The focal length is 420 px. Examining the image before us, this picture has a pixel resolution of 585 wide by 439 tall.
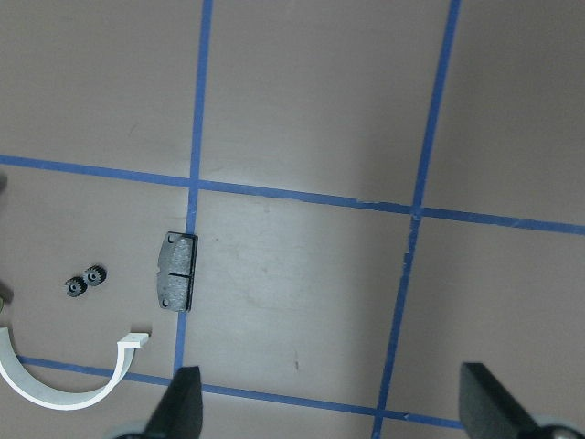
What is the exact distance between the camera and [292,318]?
476 millimetres

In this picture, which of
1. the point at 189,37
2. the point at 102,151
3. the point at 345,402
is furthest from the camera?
the point at 345,402

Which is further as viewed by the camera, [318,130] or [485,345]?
[485,345]

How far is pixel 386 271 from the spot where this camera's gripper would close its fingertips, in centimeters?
31.1

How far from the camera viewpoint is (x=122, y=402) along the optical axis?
20.11 inches

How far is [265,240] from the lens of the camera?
462mm

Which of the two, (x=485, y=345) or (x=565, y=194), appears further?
(x=485, y=345)

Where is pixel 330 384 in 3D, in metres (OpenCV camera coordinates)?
(0.041, 0.188, 0.487)

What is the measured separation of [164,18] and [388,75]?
0.234 m

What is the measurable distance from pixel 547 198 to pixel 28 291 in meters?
0.581

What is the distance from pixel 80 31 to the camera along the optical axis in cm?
43.6

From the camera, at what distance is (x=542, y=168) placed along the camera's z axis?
429mm

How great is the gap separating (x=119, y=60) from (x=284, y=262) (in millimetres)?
273

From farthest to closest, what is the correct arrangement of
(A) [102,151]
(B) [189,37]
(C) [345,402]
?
(C) [345,402]
(A) [102,151]
(B) [189,37]

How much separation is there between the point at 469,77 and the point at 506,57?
3.9 cm

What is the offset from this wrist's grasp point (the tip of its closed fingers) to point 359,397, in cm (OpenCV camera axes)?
(6.2, 14.5, 32.7)

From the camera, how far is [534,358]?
0.465 m

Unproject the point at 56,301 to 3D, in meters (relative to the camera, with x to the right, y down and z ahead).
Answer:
(-0.278, 0.093, 0.493)

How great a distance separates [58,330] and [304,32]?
1.428 feet

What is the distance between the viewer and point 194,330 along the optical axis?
487mm

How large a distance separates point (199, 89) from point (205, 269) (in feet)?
0.634

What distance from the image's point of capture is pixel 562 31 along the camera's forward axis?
405 millimetres

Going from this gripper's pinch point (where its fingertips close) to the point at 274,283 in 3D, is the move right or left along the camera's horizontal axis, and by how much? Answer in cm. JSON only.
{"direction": "left", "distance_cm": 3.5}

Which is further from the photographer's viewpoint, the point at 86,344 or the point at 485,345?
the point at 86,344

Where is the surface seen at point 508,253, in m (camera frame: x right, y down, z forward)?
(0.225, 0.034, 0.447)

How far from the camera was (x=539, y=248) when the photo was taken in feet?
1.454

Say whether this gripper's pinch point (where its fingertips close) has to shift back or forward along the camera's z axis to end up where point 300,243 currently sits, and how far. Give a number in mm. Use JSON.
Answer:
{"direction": "forward", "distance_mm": 300}
